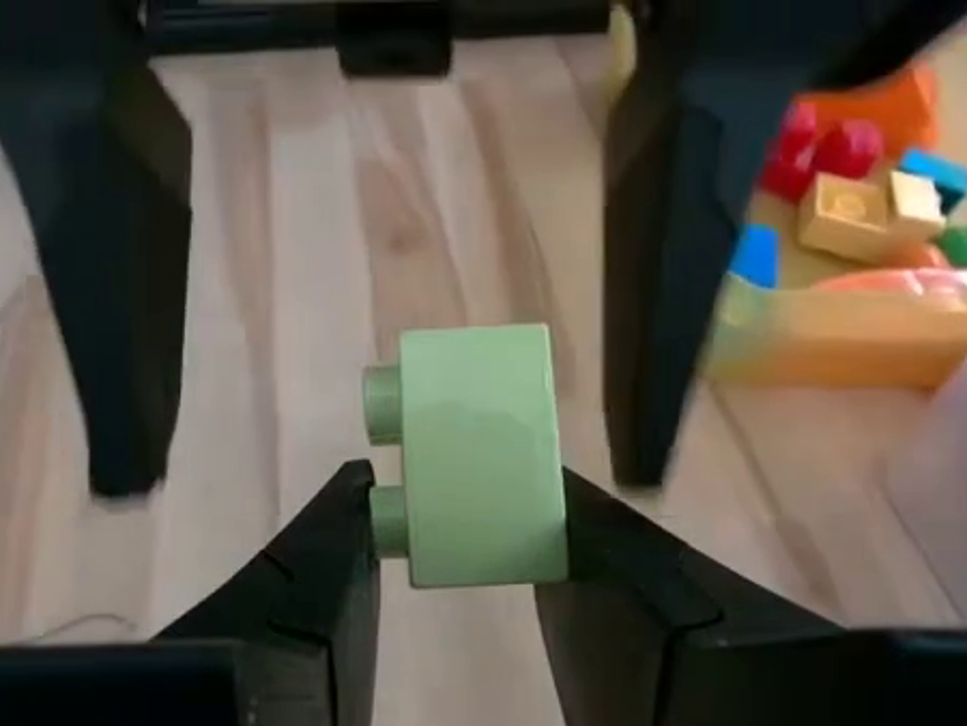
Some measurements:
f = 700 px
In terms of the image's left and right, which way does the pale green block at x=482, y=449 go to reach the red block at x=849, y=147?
right

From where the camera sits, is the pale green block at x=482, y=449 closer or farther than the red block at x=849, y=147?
closer

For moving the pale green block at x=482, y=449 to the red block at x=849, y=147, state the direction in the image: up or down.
up

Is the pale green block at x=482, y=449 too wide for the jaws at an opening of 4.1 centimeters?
no

